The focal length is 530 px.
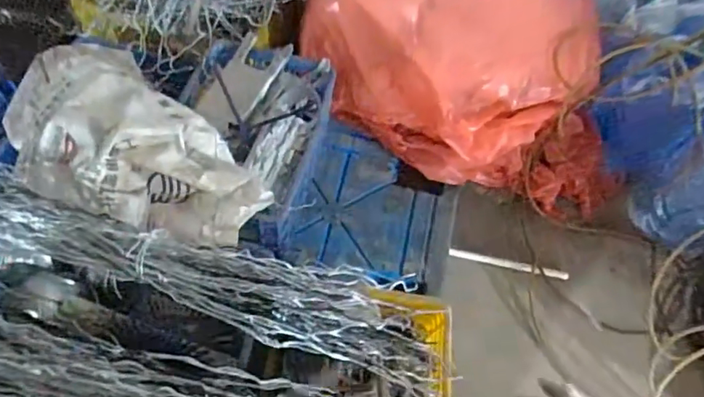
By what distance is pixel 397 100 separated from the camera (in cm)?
151.0

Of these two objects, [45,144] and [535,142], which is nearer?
[45,144]

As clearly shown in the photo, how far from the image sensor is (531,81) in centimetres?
152.0

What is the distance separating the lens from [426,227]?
1.486 metres

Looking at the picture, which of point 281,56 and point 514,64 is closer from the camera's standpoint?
point 281,56

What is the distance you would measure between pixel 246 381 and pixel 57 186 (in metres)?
0.541

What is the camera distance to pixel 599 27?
153.3 centimetres

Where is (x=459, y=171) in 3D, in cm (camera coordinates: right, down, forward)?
(30.0, -7.6, 153.9)

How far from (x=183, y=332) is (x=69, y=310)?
0.216 meters

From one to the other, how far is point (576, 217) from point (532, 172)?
194mm

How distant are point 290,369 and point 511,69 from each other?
100.7 cm

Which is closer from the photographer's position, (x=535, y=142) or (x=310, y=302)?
(x=310, y=302)

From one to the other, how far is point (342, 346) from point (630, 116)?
3.855 ft

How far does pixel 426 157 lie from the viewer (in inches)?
60.16

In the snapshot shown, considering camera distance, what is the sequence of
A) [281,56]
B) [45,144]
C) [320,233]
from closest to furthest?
[45,144]
[281,56]
[320,233]

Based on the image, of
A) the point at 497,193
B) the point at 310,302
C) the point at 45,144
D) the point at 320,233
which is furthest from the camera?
the point at 497,193

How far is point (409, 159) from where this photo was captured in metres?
1.538

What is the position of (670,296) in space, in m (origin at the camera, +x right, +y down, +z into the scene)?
(0.880, 0.271, 1.566)

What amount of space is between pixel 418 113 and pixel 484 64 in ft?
0.722

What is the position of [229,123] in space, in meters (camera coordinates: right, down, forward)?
(-0.285, -0.173, 1.206)

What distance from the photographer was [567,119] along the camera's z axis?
5.132 ft

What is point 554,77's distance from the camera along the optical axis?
1.525m

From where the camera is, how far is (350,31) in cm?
145.2
